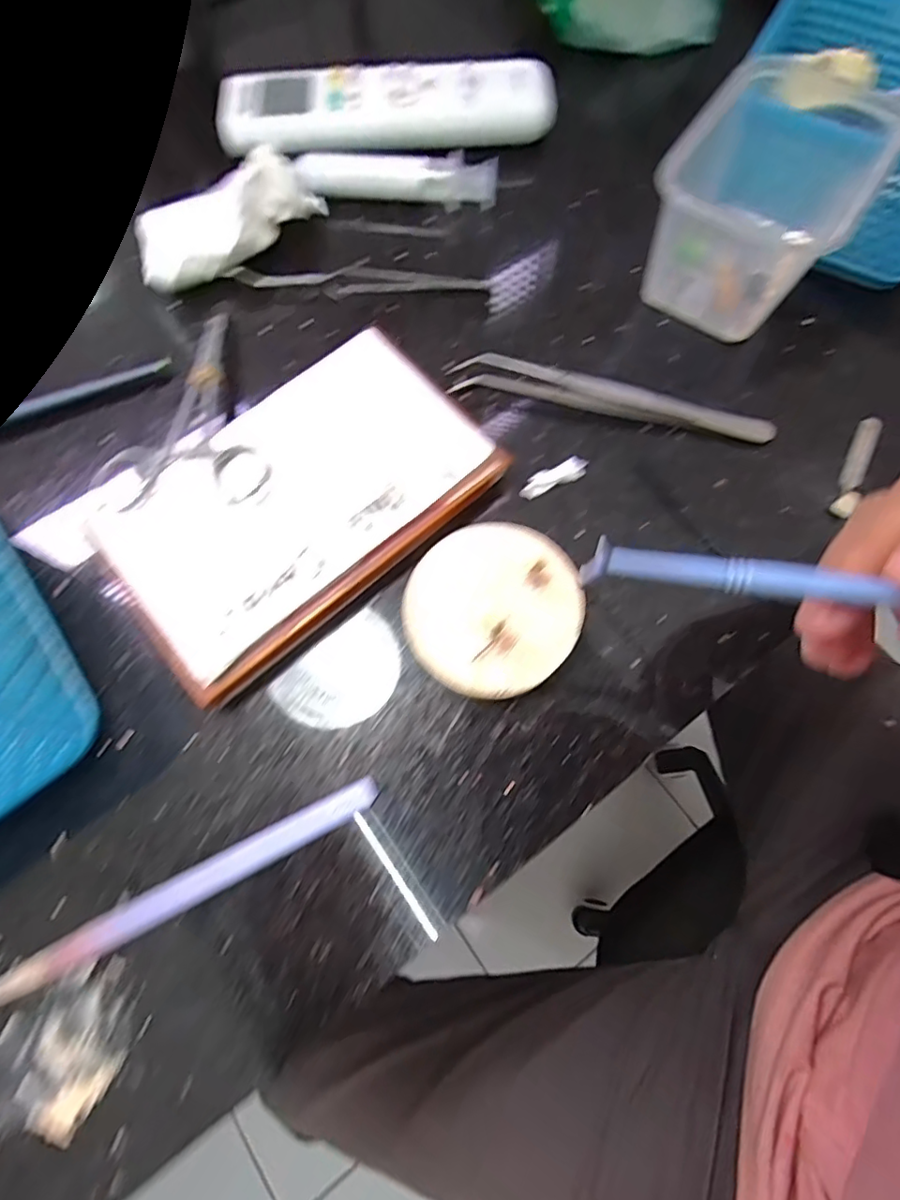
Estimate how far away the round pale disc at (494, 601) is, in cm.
22.3
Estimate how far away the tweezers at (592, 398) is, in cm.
25.3
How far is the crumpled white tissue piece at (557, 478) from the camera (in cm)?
24.6
